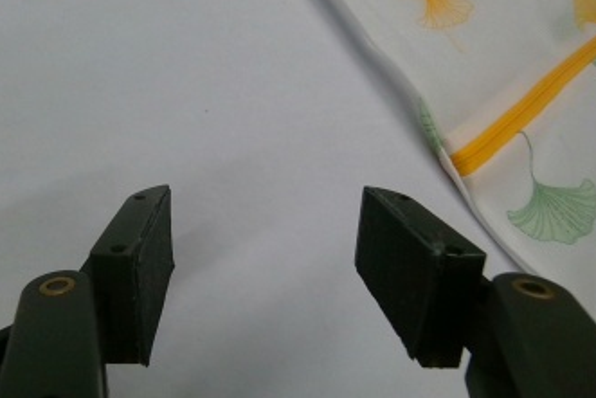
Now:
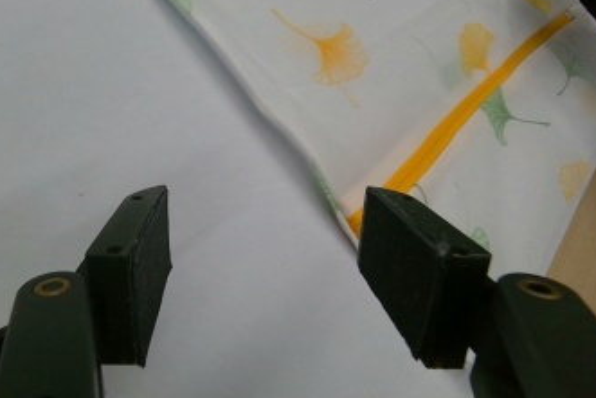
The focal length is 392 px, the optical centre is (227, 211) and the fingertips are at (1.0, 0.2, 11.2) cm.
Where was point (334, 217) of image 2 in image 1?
[435, 154]
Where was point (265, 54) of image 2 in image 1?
out of view
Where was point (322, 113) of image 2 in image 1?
[427, 54]
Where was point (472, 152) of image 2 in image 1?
[582, 105]
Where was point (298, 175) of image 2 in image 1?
[399, 112]
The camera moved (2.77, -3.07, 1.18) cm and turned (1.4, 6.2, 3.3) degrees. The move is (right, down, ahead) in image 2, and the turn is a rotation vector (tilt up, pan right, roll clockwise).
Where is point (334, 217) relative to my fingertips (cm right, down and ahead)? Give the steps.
In image 1: (435, 154)
Lens distortion: small
With the camera's turn undone = (435, 154) rotated by (-1.4, -6.2, -3.3) degrees = (380, 156)
Parallax in y = 156 - 217 = -61 px
Pixels from centre = 156 - 211 = -55 px
Depth = (focal length * move down - pixels from centre * move ahead) / parallax = (392 * (-3.07) - (-55) * 1.18) / (-61) = (-1203.44 - (-64.9)) / (-61) = -1138.54 / (-61) = 18.7 cm
Right of the camera = (x - centre x) * depth / focal length = (334 - 227) * 18.7 / 392 = 5.1 cm
Down from the camera = (y - centre y) * depth / focal length = (217 - 211) * 18.7 / 392 = 0.3 cm
From the fingertips = (right, down, depth) - fingertips = (5.1, 0.3, 18.7) - (1.0, 0.2, 11.2) = (4.1, 0.1, 7.5) cm
Is that point where the fingertips would close? no
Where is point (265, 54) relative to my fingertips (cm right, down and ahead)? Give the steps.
In image 1: out of view, so can't triangulate
Depth by eye ≈ 20.1 cm
Right of the camera = (x - centre x) * depth / focal length = (265 - 227) * 20.1 / 392 = 1.9 cm
Down from the camera = (y - centre y) * depth / focal length = (54 - 211) * 20.1 / 392 = -8.1 cm
From the fingertips = (right, down, depth) - fingertips = (1.9, -8.1, 20.1) - (1.0, 0.2, 11.2) = (0.9, -8.3, 8.9) cm
Is that point where the fingertips would close? no
